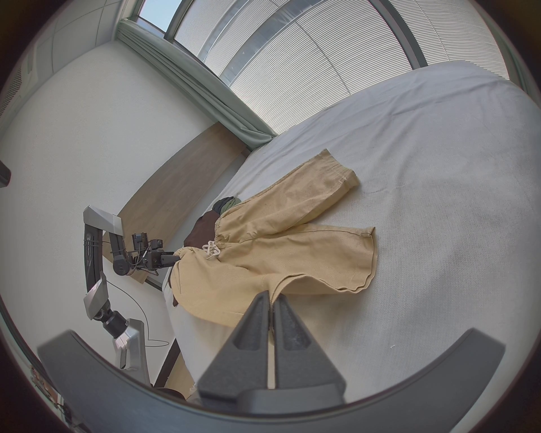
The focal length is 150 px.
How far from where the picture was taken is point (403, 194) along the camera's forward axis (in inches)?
6.54

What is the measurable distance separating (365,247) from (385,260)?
0.032 meters

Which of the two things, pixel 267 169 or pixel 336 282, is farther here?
pixel 267 169

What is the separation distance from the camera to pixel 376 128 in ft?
1.013

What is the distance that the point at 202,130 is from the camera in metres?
1.163

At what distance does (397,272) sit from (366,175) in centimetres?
18.6

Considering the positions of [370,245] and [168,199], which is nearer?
[370,245]

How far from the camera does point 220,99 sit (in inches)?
40.90

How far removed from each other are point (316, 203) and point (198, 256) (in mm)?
316

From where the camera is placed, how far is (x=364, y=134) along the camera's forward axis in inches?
12.98

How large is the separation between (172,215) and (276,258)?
95.6 cm

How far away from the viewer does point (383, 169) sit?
8.64 inches

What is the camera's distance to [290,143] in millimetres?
738

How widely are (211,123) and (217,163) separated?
1.469 ft

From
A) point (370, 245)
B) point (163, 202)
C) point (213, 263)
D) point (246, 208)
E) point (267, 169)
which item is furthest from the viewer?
point (163, 202)

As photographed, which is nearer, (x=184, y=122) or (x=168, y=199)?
(x=168, y=199)

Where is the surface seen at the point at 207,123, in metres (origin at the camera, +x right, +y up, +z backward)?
(-0.600, 0.905, -1.199)

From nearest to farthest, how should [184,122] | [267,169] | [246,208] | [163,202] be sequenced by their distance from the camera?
[246,208], [267,169], [163,202], [184,122]

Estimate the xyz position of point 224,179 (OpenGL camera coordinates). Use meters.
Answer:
(-0.400, 0.327, -1.235)

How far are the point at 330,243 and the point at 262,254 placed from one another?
147 mm

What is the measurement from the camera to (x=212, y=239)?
52.7cm

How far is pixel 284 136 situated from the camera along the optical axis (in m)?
0.983

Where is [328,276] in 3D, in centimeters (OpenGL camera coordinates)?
(8.0, -8.2, -18.4)
